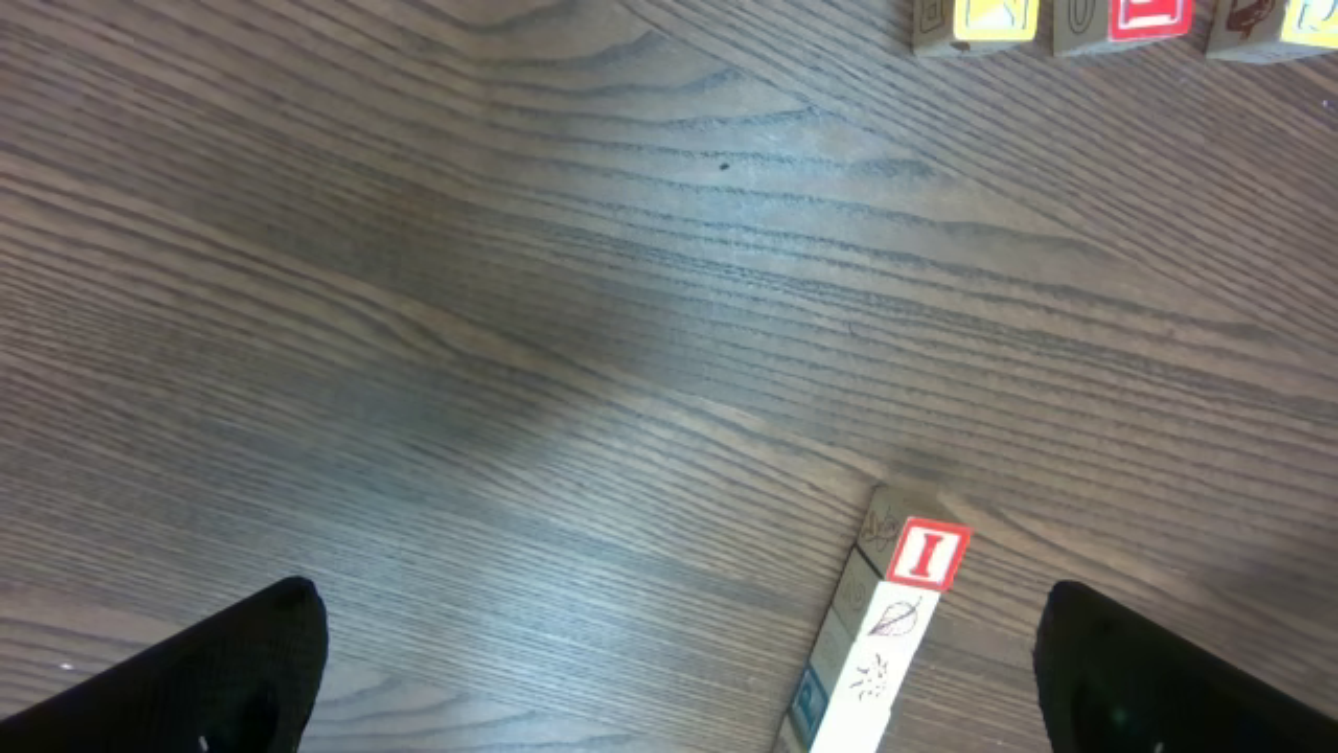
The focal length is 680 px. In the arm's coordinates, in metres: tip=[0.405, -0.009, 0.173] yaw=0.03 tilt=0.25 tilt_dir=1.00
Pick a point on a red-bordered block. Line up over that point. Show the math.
Red-bordered block: pixel (931, 544)
Where the gripper would land: (604, 353)
Gap right in the image ≈ 0.129 m
Gap up in the image ≈ -0.076 m
Image right, in the arm's axes = (cos(yaw), sin(yaw)) = (cos(0.03), sin(0.03)) = (1.000, 0.030)
Image up, in the arm's axes = (-sin(yaw), cos(yaw)) = (-0.030, 1.000)
Move = gap right × image right + gap up × image up = 0.129 × (1.000, 0.030) + (-0.076) × (-0.030, 1.000) = (0.131, -0.072) m
New position = tip + move = (0.405, -0.009) + (0.131, -0.072) = (0.536, -0.081) m
Distance to move = √(0.131² + (-0.072)²) = 0.149 m
Lined up before the move (within 0.02 m)? 0.149 ≥ 0.02, so no
